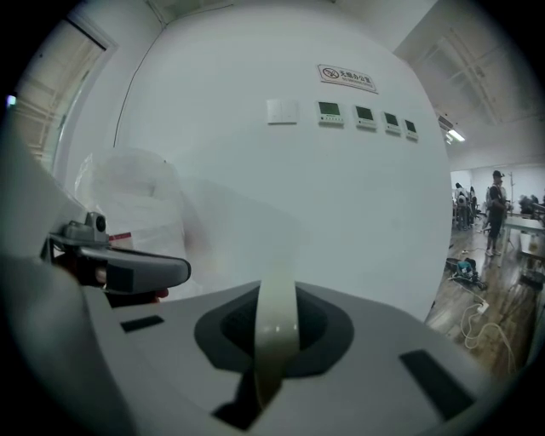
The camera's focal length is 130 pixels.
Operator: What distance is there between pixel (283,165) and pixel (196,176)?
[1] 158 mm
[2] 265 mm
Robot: [2]
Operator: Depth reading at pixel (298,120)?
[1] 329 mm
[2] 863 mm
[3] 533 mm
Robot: [1]
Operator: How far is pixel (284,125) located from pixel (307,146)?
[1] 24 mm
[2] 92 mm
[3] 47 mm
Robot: [2]
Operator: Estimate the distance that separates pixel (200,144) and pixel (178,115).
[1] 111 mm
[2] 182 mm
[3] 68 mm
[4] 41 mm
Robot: [2]
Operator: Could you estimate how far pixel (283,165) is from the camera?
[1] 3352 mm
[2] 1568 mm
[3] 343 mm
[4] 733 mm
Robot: [3]
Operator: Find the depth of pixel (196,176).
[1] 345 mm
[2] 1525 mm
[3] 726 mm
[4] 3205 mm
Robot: [1]
